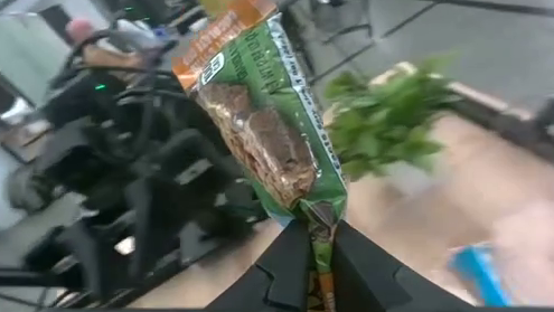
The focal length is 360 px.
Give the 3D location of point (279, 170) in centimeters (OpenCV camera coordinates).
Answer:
(0.1, 0.4, 10.9)

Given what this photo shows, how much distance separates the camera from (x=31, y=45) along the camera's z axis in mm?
3595

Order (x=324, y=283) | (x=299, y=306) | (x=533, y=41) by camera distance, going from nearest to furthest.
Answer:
(x=299, y=306), (x=324, y=283), (x=533, y=41)

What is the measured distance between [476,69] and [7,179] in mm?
4045

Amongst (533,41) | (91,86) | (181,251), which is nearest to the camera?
(91,86)

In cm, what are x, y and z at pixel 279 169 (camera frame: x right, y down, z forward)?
(0.1, 0.4, 10.9)

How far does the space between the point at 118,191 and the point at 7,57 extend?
12.986 feet

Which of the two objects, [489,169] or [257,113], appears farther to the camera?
[489,169]

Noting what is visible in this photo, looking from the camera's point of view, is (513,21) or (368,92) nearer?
(368,92)

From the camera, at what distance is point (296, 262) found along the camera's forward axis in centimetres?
7.5

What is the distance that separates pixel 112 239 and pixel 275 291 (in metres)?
0.267

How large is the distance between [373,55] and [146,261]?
2768mm

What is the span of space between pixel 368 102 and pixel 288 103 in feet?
0.799

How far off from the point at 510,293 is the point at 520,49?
2.135 m

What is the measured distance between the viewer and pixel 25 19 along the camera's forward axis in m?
3.617

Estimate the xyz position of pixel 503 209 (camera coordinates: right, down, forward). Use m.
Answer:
(0.220, 0.052, 0.347)

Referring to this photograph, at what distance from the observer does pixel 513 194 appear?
1.160 feet

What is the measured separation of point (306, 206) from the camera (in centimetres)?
10.4

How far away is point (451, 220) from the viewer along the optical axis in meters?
0.367

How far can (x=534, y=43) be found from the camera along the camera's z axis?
1945 millimetres

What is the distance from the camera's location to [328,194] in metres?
0.104

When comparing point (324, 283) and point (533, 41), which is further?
point (533, 41)

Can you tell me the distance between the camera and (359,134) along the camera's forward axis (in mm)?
344
